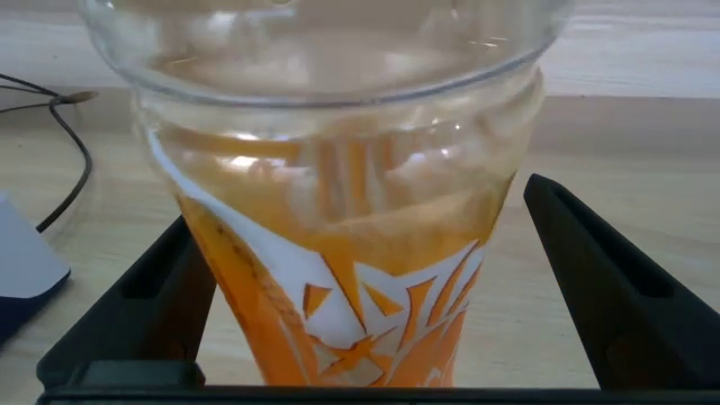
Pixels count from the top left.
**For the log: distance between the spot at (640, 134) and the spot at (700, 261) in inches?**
6.1 in

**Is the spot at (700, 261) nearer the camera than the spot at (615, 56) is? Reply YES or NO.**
YES

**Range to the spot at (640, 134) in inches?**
13.1 in

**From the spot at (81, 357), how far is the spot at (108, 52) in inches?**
21.9 in

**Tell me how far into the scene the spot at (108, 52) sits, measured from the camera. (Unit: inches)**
19.2 in

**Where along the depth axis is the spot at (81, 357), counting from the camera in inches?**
2.5 in

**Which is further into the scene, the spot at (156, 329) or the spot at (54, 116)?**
The spot at (54, 116)

